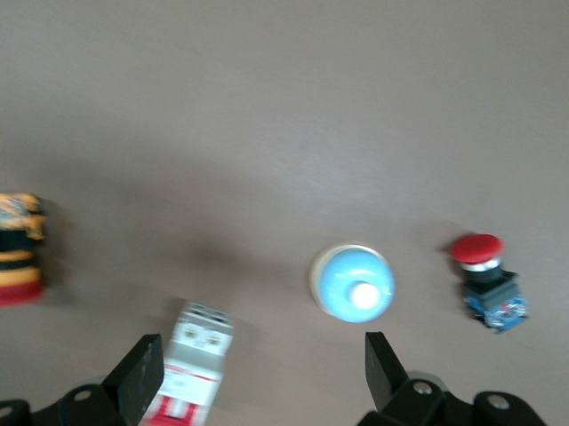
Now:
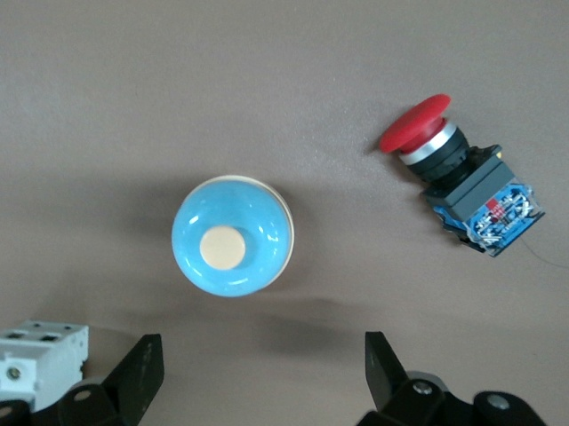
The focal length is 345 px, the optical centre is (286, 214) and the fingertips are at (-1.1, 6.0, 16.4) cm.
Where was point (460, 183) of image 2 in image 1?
[490, 288]
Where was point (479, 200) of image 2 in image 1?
[498, 301]
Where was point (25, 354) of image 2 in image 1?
[215, 328]
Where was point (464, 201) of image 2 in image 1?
[491, 299]
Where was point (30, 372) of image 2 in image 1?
[223, 342]
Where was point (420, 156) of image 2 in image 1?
[477, 269]
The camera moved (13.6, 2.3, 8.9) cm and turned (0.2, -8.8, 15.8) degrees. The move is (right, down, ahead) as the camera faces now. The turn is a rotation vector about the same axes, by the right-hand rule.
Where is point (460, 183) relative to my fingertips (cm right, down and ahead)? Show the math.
Match in image 1: (490, 288)
Lens distortion: small
Without the rotation = (490, 288) rotated by (-0.2, 8.8, -15.8) degrees = (584, 225)
Disparity in x = 584 - 460 = 124 px
Pixels from centre = 584 - 286 = 298 px
Depth = (focal length × move right - pixels from centre × move ahead) / disparity = (345 × 13.6 - 298 × 8.9) / 124 = (4692 - 2652.2) / 124 = 2039.8 / 124 = 16.4 cm
Right of the camera = (x - centre x) × depth / focal length = (460 - 286) × 16.4 / 345 = 8.3 cm
Down from the camera = (y - centre y) × depth / focal length = (183 - 214) × 16.4 / 345 = -1.5 cm
From the fingertips = (right, down, depth) - fingertips = (8.3, -1.5, 16.4) - (-1.1, 6.0, 16.4) = (9.4, -7.5, 0.0) cm
Between the fingers? no
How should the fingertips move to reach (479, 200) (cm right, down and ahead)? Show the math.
Match in image 1: (498, 301)
Lens distortion: small
Without the rotation = (498, 301) rotated by (-0.2, 8.8, -15.8) degrees = (598, 237)
Disparity in x = 598 - 479 = 119 px
Pixels from centre = 598 - 286 = 312 px
Depth = (focal length × move right - pixels from centre × move ahead) / disparity = (345 × 13.6 - 312 × 8.9) / 119 = (4692 - 2776.8) / 119 = 1915.2 / 119 = 16.1 cm
Right of the camera = (x - centre x) × depth / focal length = (479 - 286) × 16.1 / 345 = 9.0 cm
Down from the camera = (y - centre y) × depth / focal length = (200 - 214) × 16.1 / 345 = -0.7 cm
From the fingertips = (right, down, depth) - fingertips = (9.0, -0.7, 16.1) - (-1.1, 6.0, 16.4) = (10.1, -6.7, -0.3) cm
Between the fingers? no
